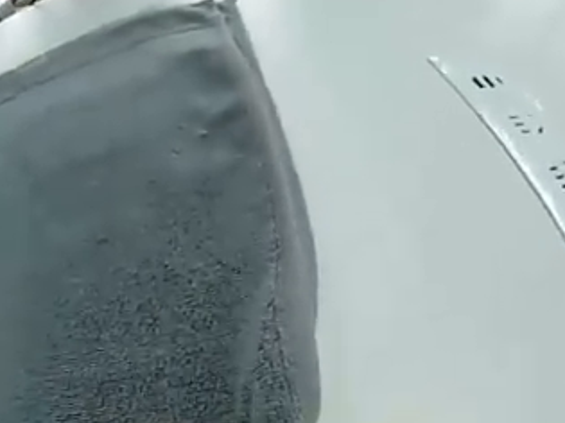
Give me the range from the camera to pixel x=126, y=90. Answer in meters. About 0.226 m.
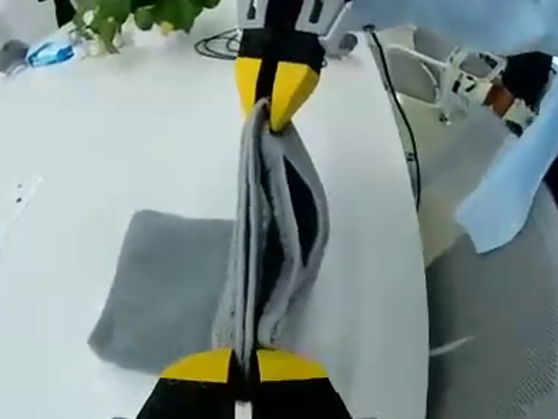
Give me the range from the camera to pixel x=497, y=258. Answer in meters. About 0.282 m.
